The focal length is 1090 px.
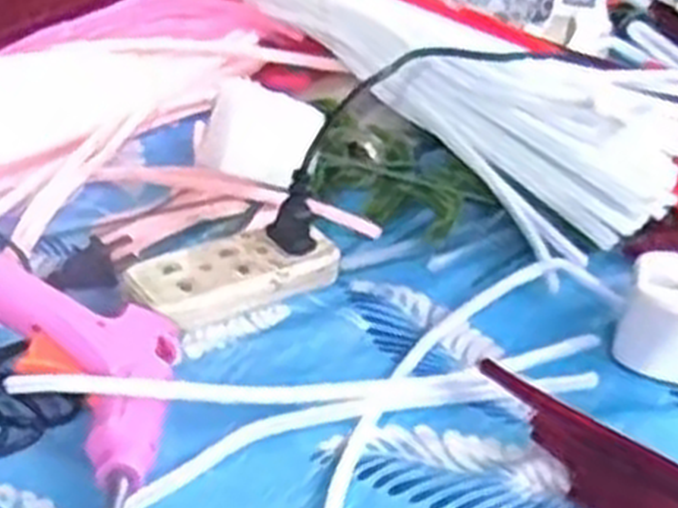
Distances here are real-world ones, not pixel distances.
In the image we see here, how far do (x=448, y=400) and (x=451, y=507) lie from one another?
6.7 centimetres

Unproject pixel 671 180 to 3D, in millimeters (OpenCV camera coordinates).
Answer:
(180, -40, 615)

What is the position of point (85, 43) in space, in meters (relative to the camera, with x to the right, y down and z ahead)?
(-0.152, -0.126, 0.645)

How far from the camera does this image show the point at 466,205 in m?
0.638

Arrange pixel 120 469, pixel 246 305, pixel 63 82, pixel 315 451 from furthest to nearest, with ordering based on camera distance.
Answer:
1. pixel 63 82
2. pixel 246 305
3. pixel 315 451
4. pixel 120 469

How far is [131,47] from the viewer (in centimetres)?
65.8

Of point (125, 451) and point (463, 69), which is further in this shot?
point (463, 69)

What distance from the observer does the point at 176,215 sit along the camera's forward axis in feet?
1.980

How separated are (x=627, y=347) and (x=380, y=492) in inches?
6.58

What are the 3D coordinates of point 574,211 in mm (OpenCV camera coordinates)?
(129, -23, 617)

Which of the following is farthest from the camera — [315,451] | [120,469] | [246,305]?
[246,305]

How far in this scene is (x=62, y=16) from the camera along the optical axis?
0.654m

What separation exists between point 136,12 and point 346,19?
131 mm

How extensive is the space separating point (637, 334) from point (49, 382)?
288mm

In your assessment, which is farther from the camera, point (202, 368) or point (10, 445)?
point (202, 368)

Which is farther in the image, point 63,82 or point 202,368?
point 63,82

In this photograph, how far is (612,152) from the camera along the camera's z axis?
599 mm

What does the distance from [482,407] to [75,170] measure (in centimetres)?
25.9

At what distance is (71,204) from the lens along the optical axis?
23.51 inches

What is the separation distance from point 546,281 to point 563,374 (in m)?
0.065

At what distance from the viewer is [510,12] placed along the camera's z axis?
798 mm

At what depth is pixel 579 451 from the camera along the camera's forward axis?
47.3 centimetres

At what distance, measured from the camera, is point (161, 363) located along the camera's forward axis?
47.8 cm
